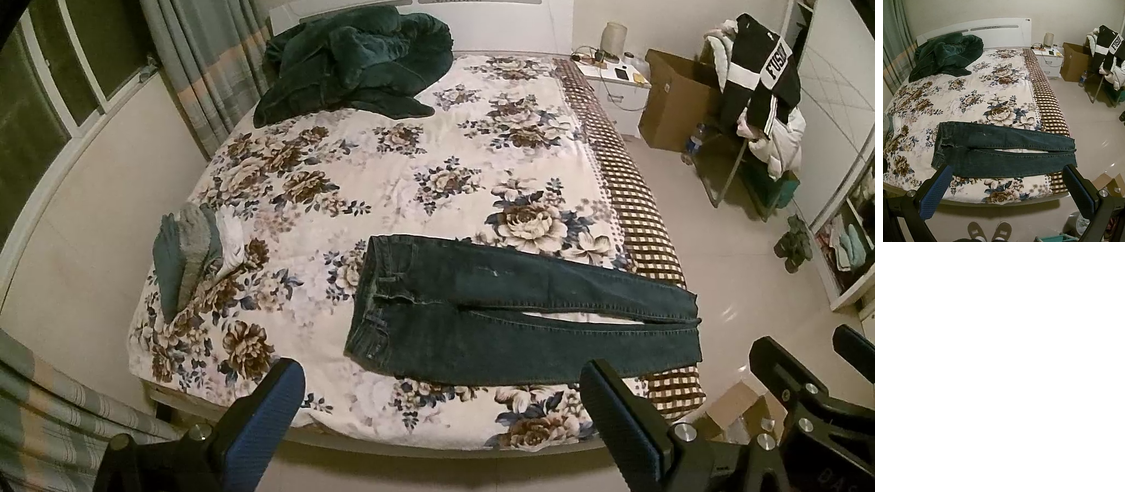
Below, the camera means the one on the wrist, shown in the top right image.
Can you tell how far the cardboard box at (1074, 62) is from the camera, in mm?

The depth is 1626 mm.

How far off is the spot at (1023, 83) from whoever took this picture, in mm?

Close to 1094 mm.

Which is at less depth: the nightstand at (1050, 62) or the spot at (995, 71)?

Going with the spot at (995, 71).

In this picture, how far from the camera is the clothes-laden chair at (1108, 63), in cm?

Its depth is about 112.7 cm.

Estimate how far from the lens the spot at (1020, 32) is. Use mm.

Its depth is about 1582 mm.

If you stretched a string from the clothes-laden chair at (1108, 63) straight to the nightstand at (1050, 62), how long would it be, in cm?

About 85.9 cm apart.

